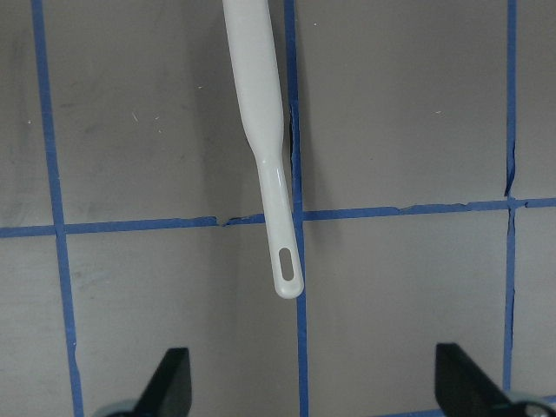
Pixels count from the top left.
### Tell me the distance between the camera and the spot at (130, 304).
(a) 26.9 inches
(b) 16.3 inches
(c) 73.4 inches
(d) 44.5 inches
(b)

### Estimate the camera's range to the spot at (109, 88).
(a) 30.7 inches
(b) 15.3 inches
(b)

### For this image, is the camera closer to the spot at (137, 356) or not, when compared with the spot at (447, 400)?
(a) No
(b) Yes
(a)

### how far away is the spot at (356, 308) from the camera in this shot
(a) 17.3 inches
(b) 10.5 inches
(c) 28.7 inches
(a)

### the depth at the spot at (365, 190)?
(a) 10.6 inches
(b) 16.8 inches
(b)

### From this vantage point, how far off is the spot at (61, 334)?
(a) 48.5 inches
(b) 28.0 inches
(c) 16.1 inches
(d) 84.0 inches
(c)

